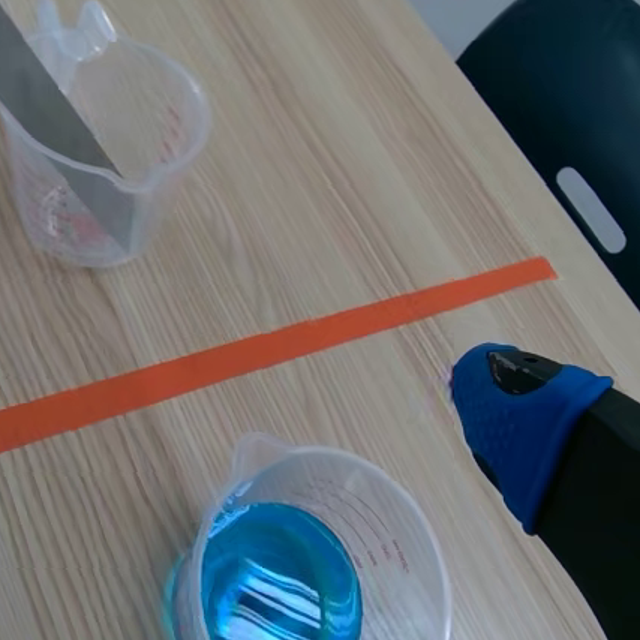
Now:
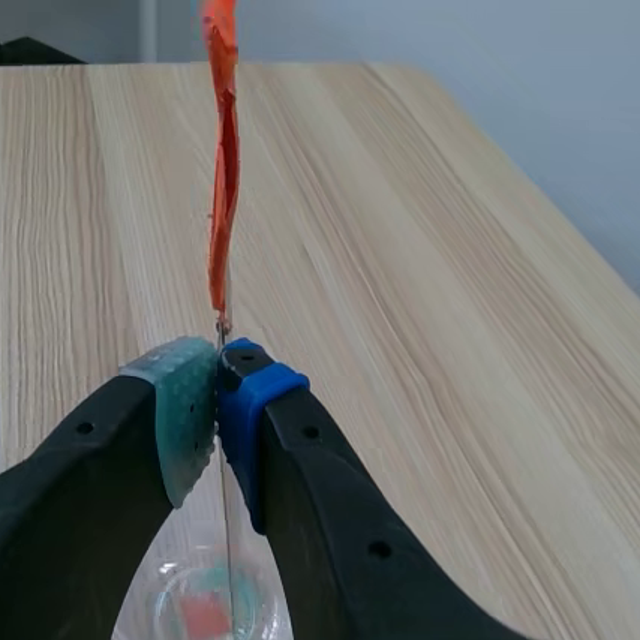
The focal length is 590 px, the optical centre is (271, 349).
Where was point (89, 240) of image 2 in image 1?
out of view
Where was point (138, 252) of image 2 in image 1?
out of view
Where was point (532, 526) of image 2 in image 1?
[350, 183]
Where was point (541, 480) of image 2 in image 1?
[357, 154]
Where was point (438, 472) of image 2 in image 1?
[278, 142]
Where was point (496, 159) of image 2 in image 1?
out of view
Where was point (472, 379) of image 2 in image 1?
[305, 80]
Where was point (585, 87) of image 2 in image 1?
out of view
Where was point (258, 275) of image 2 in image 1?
out of view
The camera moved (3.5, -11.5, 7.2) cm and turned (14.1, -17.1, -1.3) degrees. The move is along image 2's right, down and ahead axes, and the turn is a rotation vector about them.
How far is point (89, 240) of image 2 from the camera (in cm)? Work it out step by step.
In image 1: out of view, so can't triangulate
Depth: about 43.8 cm
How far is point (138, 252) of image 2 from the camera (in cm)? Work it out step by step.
In image 1: out of view, so can't triangulate
Depth: about 43.6 cm
